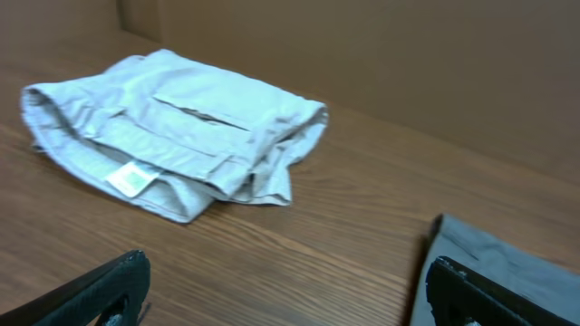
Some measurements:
wrist image vertical delta from the tool axis to the grey fabric at column 546, row 284	Down by 157 mm.
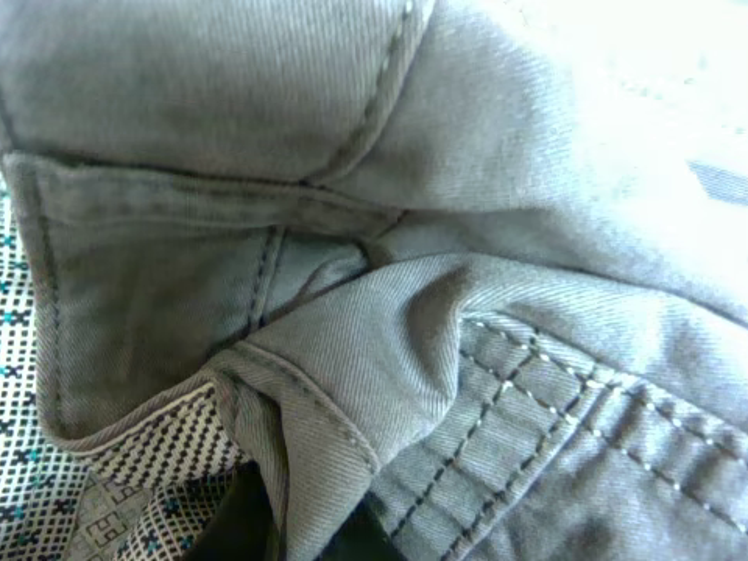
wrist image vertical delta from the tool axis to the grey fabric at column 365, row 225	Up by 42 mm.
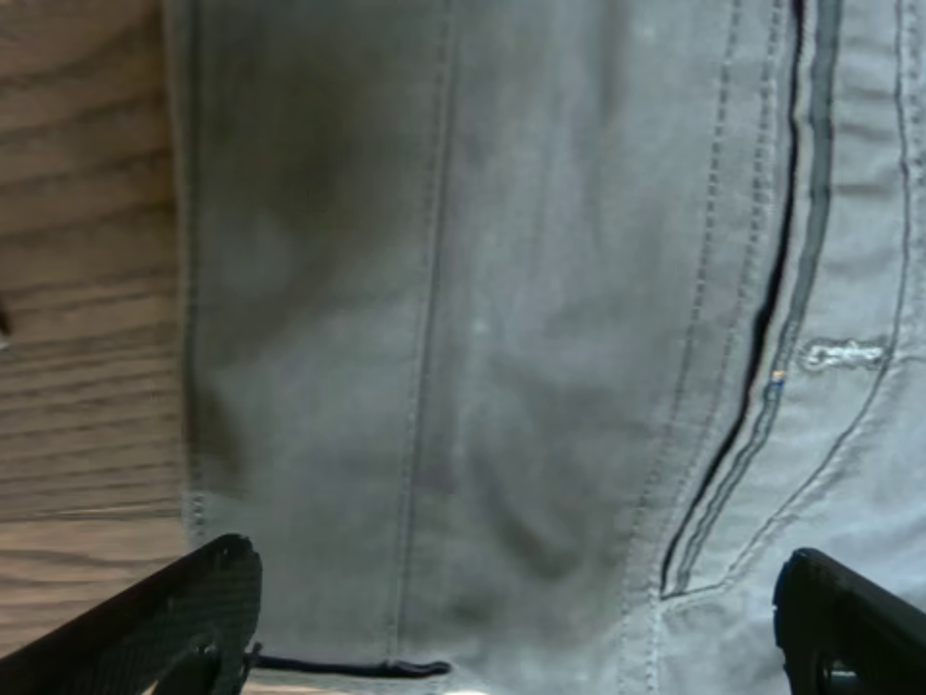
wrist image vertical delta from the tool axis to the grey cloth at column 664, row 286	Up by 23 mm.
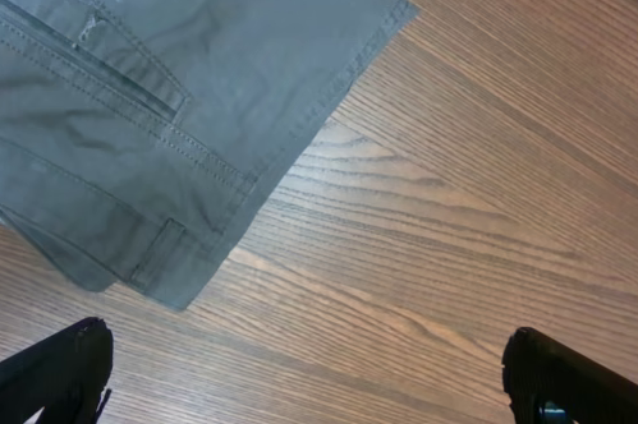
wrist image vertical delta from the tool axis to the stitched welt pocket at column 60, row 33	Up by 53 mm.
